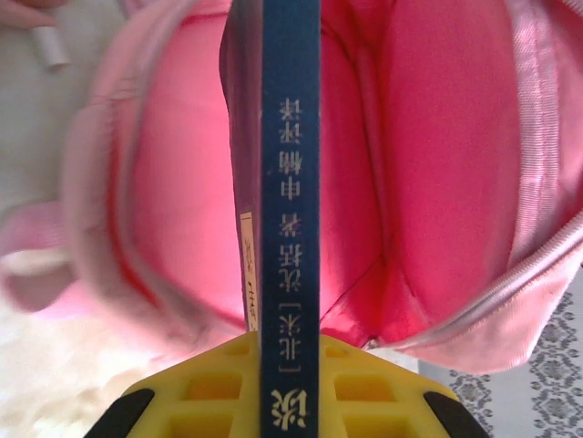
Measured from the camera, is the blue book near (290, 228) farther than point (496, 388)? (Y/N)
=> N
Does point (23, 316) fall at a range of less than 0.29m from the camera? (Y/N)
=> Y
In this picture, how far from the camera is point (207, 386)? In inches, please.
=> About 2.7in.
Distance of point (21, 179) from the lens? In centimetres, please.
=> Looks like 18.5cm.
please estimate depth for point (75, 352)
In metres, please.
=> Depth: 0.199m.
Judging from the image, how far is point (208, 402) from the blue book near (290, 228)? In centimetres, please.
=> 3.3cm
